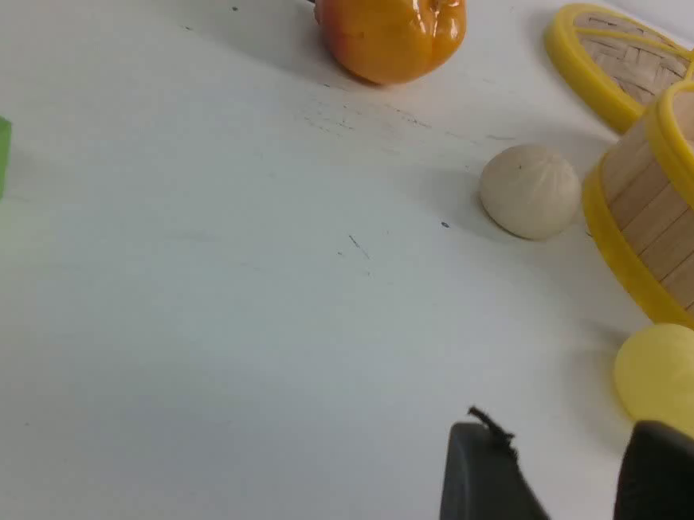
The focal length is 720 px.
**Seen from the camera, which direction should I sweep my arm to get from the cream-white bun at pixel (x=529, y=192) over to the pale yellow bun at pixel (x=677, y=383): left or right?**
Right.

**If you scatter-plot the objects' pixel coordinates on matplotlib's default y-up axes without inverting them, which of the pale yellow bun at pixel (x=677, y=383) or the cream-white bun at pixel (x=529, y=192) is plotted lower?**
The cream-white bun.

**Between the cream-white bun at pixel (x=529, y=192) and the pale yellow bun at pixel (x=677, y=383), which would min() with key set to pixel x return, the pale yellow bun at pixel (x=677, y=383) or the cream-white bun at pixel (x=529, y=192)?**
The cream-white bun.

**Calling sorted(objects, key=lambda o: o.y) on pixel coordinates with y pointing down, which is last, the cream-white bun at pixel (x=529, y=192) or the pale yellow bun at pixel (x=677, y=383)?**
The pale yellow bun.

